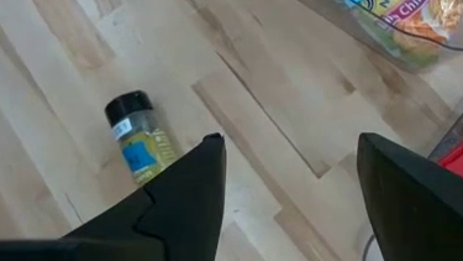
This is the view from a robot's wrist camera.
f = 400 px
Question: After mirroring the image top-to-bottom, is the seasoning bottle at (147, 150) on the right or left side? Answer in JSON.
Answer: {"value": "left"}

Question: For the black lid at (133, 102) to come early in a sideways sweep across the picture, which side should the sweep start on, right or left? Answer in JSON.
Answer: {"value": "left"}

